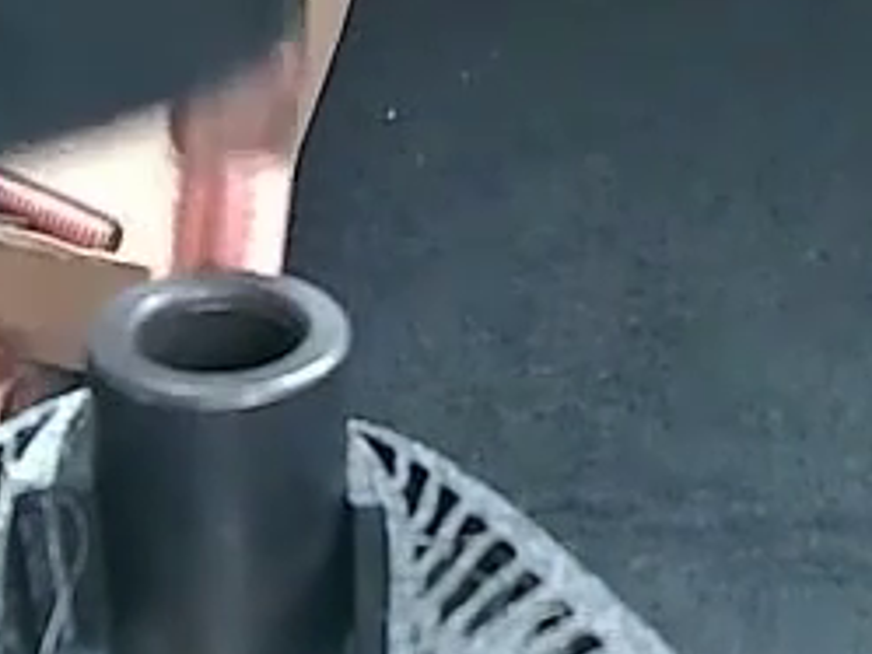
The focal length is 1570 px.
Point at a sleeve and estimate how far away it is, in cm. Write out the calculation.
Pixel: (215, 529)
Edges: (92, 531), (351, 531)
Apparent size = 351 - 92 = 259 px
Actual size ≈ 2.0 cm
Distance = focal length × actual size / apparent size = 1570 × 2.0 / 259 = 12.1 cm
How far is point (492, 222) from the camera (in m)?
0.296
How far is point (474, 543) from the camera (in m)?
0.115
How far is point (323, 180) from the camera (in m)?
0.303
